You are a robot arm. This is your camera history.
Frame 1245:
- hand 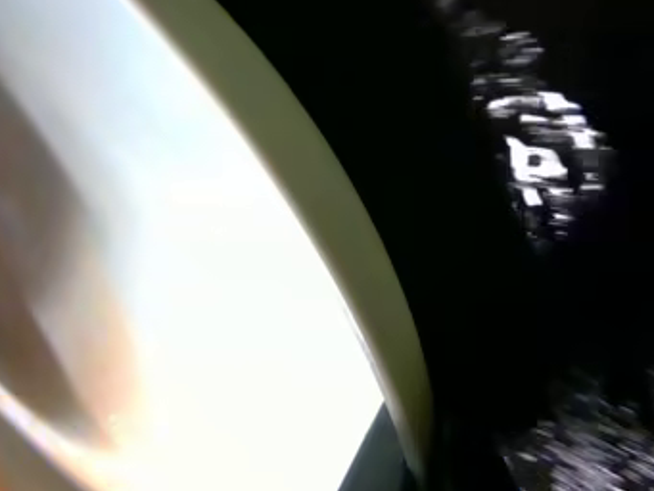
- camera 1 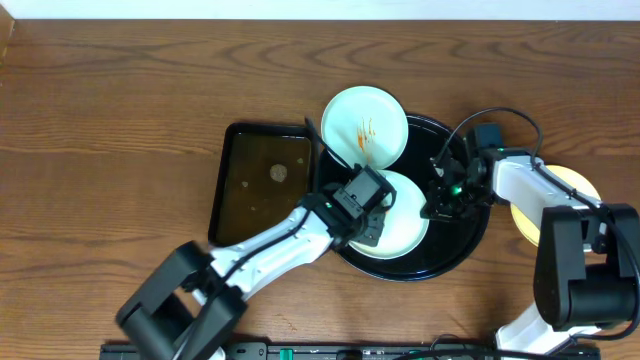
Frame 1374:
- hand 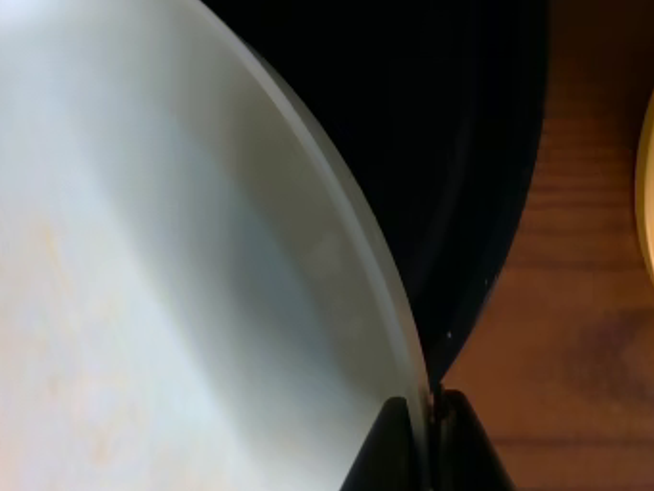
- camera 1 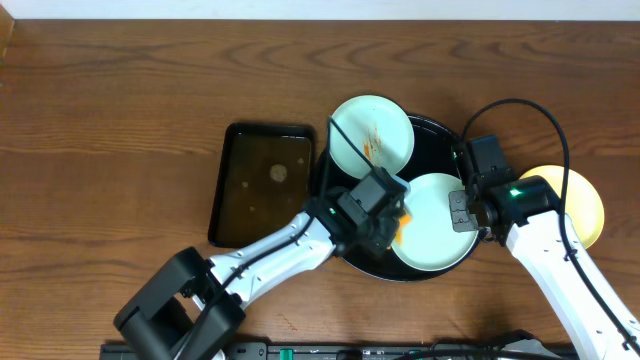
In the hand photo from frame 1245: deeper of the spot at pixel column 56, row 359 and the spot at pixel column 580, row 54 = The spot at pixel column 56, row 359.
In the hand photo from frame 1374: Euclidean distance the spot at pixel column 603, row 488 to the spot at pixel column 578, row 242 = 10.1cm.
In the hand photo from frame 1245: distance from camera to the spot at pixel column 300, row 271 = 9.7cm.
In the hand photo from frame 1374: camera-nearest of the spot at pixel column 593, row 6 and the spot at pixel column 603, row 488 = The spot at pixel column 593, row 6.
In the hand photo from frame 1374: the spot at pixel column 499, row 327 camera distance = 22.0cm.
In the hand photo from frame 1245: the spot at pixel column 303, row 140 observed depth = 8.1cm.
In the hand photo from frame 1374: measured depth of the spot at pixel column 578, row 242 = 21.6cm.
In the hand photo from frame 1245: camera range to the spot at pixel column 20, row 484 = 16.7cm.
